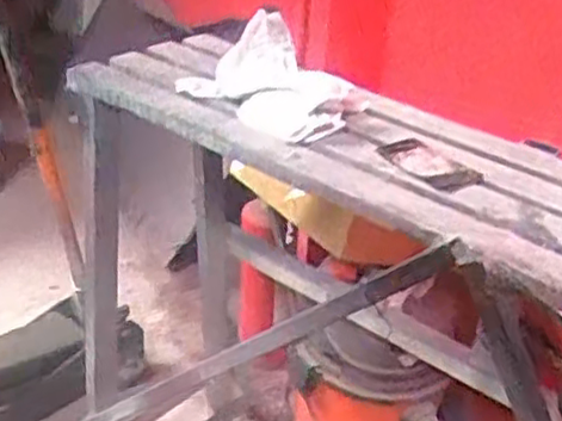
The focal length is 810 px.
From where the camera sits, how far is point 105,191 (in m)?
1.363

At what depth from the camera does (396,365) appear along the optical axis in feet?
4.950

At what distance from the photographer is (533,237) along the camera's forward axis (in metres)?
0.867

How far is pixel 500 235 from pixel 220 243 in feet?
2.785

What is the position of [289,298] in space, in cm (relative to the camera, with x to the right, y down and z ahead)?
(1.9, 19.8, 180.7)

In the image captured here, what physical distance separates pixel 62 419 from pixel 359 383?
68.0cm

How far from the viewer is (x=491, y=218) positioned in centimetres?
88.0

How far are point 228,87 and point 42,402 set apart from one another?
38.03 inches

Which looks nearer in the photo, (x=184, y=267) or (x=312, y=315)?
(x=312, y=315)

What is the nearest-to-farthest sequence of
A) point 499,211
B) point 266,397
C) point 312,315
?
point 499,211
point 312,315
point 266,397

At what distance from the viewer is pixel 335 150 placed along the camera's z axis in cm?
100.2

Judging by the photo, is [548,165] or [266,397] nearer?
[548,165]

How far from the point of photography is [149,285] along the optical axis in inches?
89.61

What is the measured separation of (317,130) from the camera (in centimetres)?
103.2

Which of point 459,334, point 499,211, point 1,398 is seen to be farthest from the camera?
point 1,398

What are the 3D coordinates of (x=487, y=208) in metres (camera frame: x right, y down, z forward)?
(0.230, -0.002, 0.901)

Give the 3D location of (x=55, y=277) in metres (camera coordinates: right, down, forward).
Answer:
(-0.612, 0.182, 2.198)

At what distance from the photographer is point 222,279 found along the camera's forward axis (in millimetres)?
1721

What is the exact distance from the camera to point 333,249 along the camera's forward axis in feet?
5.004

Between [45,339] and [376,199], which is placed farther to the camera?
[45,339]

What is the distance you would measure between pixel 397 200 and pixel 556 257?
176 mm

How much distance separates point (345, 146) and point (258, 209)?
908 millimetres

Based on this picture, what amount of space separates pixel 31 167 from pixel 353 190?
170.7 centimetres
